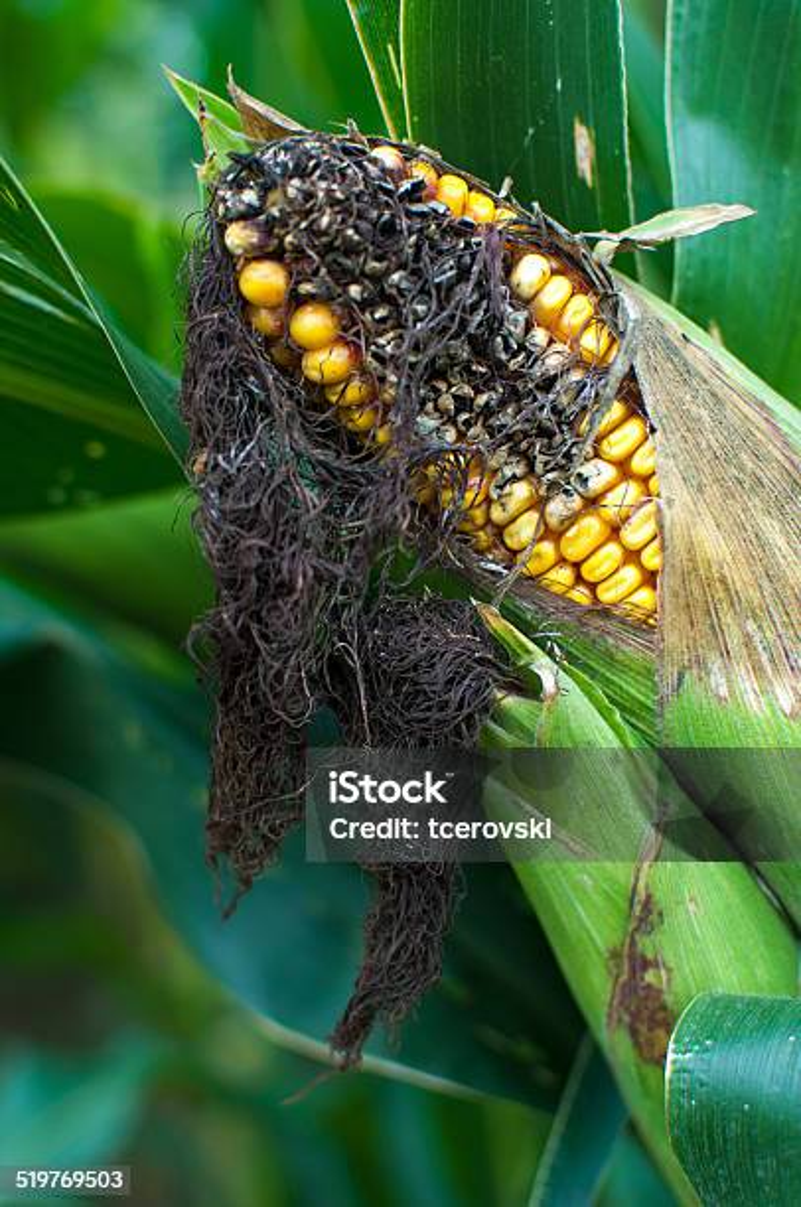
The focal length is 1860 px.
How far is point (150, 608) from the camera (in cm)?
43.4
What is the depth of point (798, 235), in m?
0.361
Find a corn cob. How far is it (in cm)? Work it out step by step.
Location: (504, 484)
Edge pixels: (227, 212), (657, 590)
Span in the image = √((657 - 227)² + (590 - 212)²) = 573 px
Real span ≈ 9.0 cm
Distance = focal length · real span / span in the image = 1860 · 9.0 / 573 = 29.2 cm
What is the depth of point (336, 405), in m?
0.284
